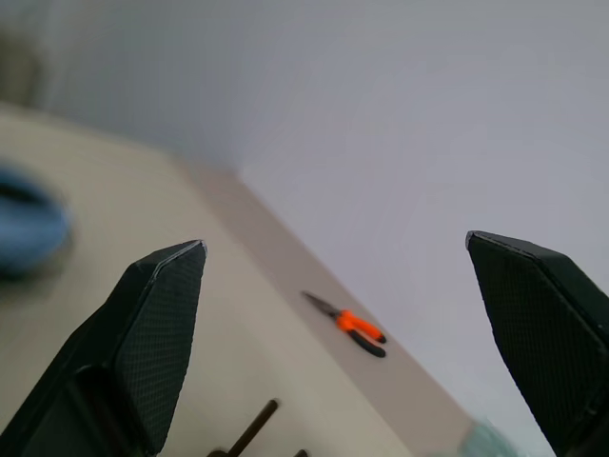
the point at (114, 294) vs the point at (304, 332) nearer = point at (114, 294)
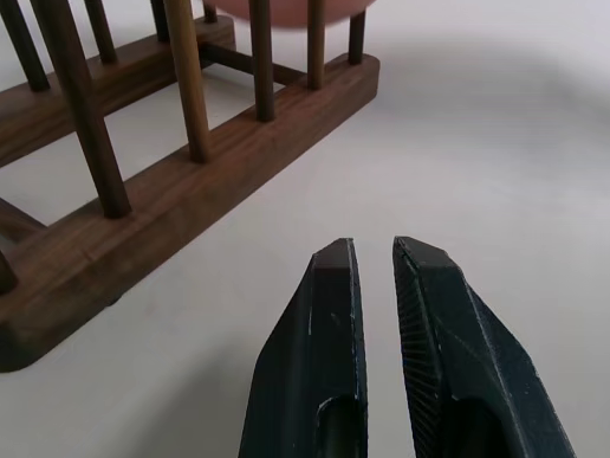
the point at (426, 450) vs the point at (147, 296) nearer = point at (426, 450)
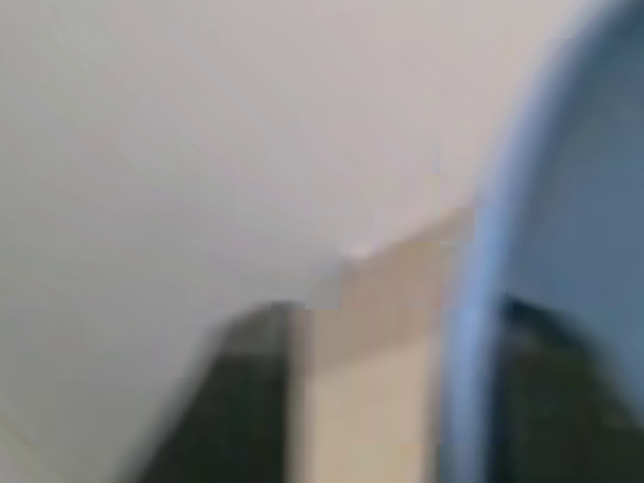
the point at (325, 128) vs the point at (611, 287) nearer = point at (611, 287)
